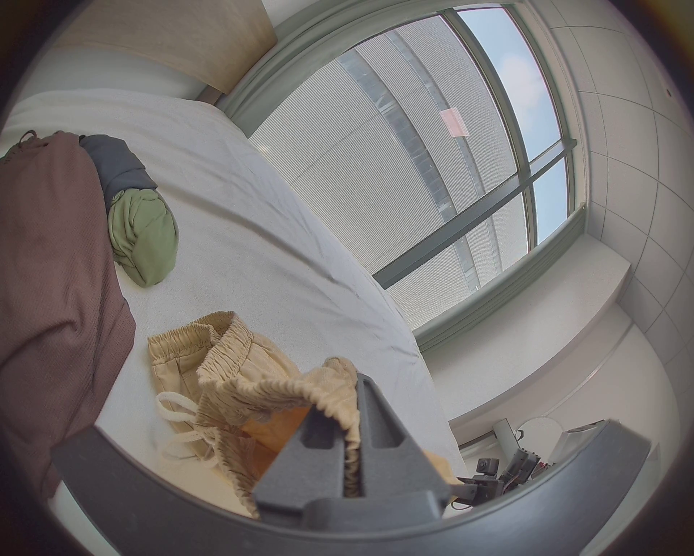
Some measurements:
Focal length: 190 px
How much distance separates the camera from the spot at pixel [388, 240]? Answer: ~1.374 meters
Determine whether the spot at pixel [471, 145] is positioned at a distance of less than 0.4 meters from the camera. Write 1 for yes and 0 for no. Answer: 0
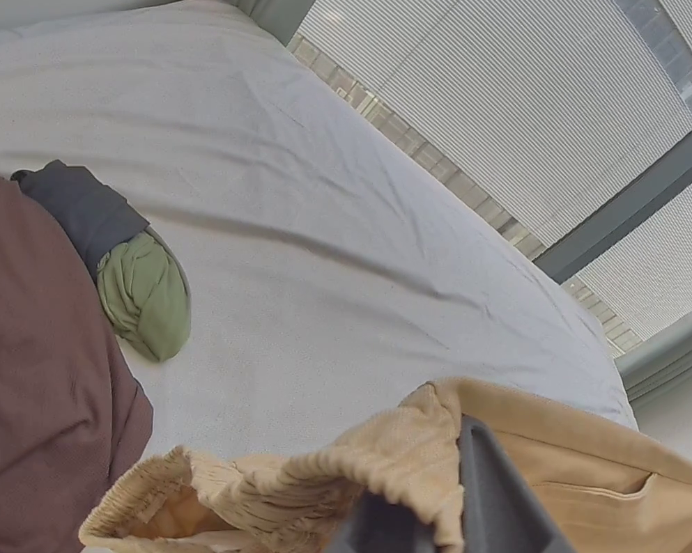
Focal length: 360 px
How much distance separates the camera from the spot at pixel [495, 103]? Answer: ~1.076 meters
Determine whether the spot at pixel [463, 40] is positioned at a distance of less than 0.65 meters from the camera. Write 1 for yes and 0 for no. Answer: 0
